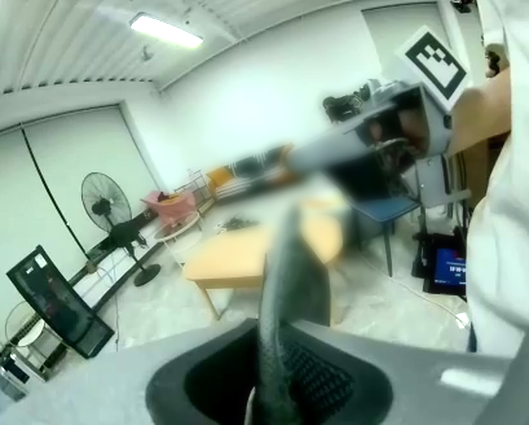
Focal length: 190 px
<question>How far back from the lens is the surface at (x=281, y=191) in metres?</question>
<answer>Approx. 3.42 metres</answer>
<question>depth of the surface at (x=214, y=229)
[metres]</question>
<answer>Approx. 2.91 metres</answer>
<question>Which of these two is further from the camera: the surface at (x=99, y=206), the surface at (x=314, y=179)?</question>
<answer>The surface at (x=314, y=179)</answer>
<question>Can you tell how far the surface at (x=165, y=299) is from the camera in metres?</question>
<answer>Approx. 1.72 metres</answer>
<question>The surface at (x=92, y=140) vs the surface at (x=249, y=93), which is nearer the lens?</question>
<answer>The surface at (x=92, y=140)</answer>
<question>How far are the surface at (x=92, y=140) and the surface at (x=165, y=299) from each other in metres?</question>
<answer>Approx. 2.73 metres</answer>
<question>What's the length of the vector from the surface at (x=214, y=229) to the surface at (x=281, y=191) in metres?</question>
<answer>Approx. 1.34 metres</answer>
